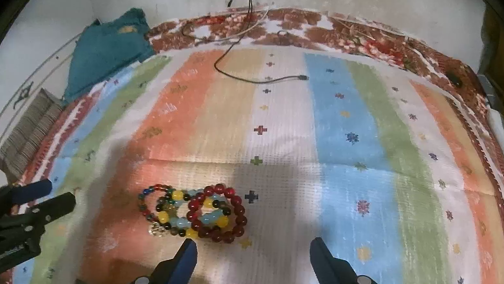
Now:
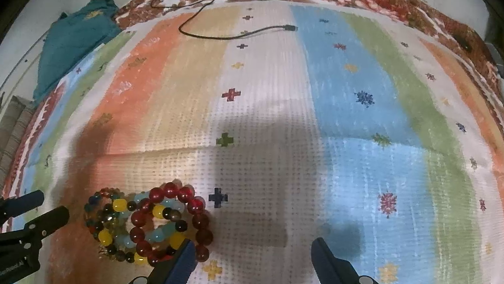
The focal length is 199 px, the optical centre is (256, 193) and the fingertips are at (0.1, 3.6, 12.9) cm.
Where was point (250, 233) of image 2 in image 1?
[272, 219]
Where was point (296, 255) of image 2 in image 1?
[300, 234]
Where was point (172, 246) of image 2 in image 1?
[218, 225]
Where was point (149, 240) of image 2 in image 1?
[201, 220]
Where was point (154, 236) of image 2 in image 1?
[203, 219]
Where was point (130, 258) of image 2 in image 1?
[182, 233]
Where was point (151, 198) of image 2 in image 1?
[205, 192]
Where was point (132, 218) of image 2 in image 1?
[189, 205]
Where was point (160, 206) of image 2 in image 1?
[210, 199]
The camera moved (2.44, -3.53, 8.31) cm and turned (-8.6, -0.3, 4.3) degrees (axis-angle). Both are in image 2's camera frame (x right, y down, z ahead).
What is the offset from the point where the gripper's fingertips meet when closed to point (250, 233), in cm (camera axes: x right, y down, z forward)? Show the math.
Match in image 1: (272, 219)
Lens distortion: small
Corrected for the turn = (272, 219) rotated by (8.6, 0.3, -4.3) degrees = (274, 188)
Shift in y = 188 − 233 = -45 px
Pixels from centre = 188 − 193 = -5 px
Depth = (focal length × move down − pixels from centre × move ahead) ÷ shift = (199 × (-3.53) − (-5) × 8.31) ÷ (-45) = (-702.47 − (-41.55)) ÷ (-45) = -660.92 ÷ (-45) = 14.7 cm
Right of the camera = (x − centre x) × depth ÷ focal length = (250 − 256) × 14.7 ÷ 199 = -0.4 cm
Down from the camera = (y − centre y) × depth ÷ focal length = (233 − 193) × 14.7 ÷ 199 = 3.0 cm
Offset = (right, down, depth) − fingertips = (-0.4, 3.0, 14.7) − (0.1, 3.6, 12.9) = (-0.5, -0.6, 1.8) cm
Is that point where the fingertips would close? no
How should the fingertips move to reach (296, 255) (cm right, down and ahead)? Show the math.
Match in image 1: (300, 234)
Lens distortion: small
Corrected for the turn = (300, 234) rotated by (8.6, 0.3, -4.3) degrees = (302, 200)
Shift in y = 200 − 255 = -55 px
Pixels from centre = 200 − 193 = 7 px
Depth = (focal length × move down − pixels from centre × move ahead) ÷ shift = (199 × (-3.53) − 7 × 8.31) ÷ (-55) = (-702.47 − 58.17) ÷ (-55) = -760.64 ÷ (-55) = 13.8 cm
Right of the camera ≈ 2.9 cm
Down from the camera ≈ 4.5 cm
Offset = (right, down, depth) − fingertips = (2.9, 4.5, 13.8) − (0.1, 3.6, 12.9) = (2.8, 0.9, 0.9) cm
Is that point where the fingertips would close? maybe
